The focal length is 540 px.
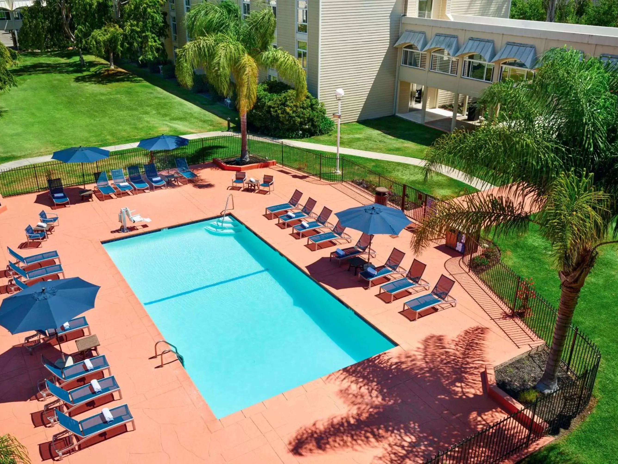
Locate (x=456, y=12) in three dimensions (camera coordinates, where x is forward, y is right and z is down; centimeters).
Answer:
(3825, 1030, -1533)

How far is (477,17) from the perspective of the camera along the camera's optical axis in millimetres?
38158

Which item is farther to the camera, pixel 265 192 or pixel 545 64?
pixel 265 192

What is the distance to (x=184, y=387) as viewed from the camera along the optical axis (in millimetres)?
13068

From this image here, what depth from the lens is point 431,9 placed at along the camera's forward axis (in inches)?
1462

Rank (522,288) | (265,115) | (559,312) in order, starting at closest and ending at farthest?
(559,312), (522,288), (265,115)

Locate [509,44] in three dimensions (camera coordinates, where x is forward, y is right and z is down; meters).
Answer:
(29.87, 10.92, -10.24)

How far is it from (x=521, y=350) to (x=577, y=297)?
3.12 meters

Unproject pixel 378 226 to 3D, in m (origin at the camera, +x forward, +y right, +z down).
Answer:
(17.14, 2.19, -0.19)

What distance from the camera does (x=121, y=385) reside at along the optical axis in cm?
1303

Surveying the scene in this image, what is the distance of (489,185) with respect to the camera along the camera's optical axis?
27.4 metres

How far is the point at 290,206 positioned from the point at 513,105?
1205cm

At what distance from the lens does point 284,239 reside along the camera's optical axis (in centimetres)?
2056

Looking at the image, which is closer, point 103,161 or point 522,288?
point 522,288

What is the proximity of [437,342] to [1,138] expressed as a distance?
30.5 m

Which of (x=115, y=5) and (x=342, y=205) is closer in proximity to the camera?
(x=342, y=205)

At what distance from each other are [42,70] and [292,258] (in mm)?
42151

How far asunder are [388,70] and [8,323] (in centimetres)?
3074

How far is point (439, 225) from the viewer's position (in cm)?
1187

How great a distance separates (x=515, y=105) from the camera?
467 inches

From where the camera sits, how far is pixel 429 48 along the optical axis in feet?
111

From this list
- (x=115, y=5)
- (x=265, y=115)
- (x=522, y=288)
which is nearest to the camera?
(x=522, y=288)

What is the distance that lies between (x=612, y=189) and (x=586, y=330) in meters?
6.53
